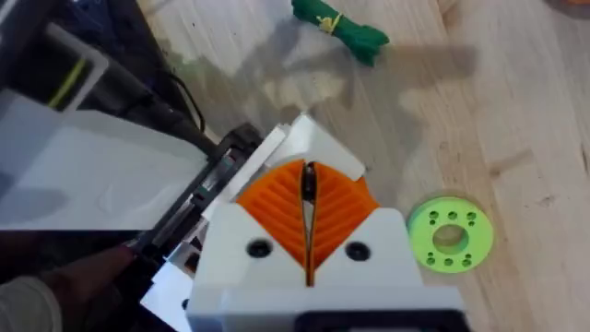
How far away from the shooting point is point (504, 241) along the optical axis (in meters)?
0.382

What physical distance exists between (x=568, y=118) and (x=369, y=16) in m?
0.224

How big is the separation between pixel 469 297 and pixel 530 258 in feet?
0.270

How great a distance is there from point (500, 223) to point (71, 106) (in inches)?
16.12

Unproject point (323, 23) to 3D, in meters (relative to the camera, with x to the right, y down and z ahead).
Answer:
(0.024, -0.136, 0.332)

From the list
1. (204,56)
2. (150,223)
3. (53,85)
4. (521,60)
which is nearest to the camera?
(53,85)

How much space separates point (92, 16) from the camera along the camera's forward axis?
365 millimetres

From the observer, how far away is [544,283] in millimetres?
388

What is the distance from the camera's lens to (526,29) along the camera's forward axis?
321mm

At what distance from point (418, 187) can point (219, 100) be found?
24.8cm

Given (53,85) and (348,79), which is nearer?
(53,85)

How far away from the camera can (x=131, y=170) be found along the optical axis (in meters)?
0.163

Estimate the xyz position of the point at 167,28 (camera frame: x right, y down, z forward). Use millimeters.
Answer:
(-147, -149, 376)

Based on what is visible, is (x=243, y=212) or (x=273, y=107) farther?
(x=273, y=107)

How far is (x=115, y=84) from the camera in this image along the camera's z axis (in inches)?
7.85

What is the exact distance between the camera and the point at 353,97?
0.364 metres

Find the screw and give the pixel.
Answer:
(309, 181)

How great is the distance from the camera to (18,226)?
0.141 metres
